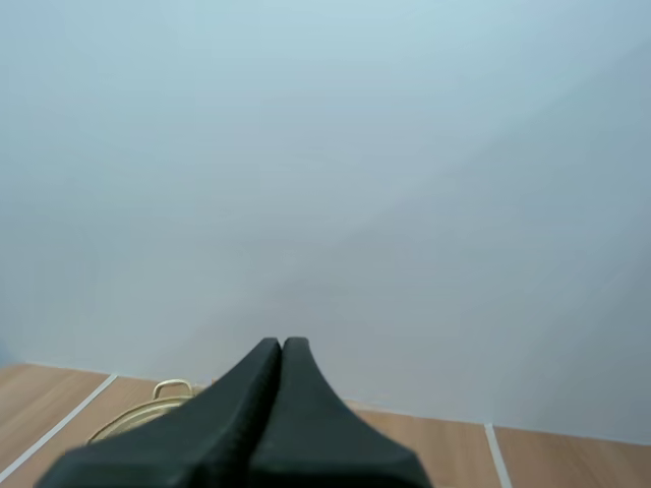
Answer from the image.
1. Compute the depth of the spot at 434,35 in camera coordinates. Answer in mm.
Around 434 mm.
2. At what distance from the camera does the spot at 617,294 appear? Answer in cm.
About 49.2 cm from the camera.
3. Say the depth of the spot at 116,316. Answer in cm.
Looks like 63.6 cm.
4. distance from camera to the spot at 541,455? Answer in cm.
Somewhere near 52.3 cm.
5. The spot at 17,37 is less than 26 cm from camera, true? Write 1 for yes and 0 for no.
0
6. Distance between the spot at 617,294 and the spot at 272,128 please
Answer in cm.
roughly 48.5 cm
